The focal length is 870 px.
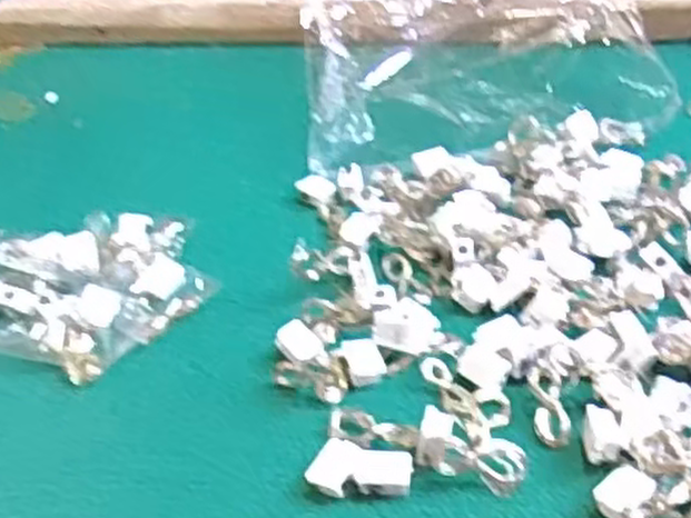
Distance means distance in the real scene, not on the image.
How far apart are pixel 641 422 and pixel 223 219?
0.377 meters

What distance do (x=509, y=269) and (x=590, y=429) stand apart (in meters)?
0.143

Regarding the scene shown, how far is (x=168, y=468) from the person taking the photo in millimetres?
496

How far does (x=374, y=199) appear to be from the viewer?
67.6 cm

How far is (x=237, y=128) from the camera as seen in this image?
2.654 feet

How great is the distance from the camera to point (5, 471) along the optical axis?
0.509m

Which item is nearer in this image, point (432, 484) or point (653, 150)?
point (432, 484)

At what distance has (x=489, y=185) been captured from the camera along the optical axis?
650mm

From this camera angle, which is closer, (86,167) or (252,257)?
(252,257)

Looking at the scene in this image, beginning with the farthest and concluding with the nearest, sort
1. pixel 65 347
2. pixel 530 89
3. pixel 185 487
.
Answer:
pixel 530 89 → pixel 65 347 → pixel 185 487

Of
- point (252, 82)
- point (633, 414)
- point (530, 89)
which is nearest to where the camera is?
point (633, 414)

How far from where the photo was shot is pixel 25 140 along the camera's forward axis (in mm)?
868

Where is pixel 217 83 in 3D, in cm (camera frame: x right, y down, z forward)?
(-12.6, -17.6, 90.0)

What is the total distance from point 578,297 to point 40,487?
32.9 centimetres

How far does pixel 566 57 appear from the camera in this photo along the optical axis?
794 millimetres

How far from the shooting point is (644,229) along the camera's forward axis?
57.6 centimetres

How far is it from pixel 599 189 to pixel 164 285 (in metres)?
0.318

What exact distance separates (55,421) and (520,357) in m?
0.278

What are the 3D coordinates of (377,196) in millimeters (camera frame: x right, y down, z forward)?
(26, -49, 677)

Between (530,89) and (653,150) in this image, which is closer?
(653,150)

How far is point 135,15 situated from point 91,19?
55 mm

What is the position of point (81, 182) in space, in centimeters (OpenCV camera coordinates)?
(-22.4, -6.5, 78.1)

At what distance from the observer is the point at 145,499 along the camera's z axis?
1.578 feet
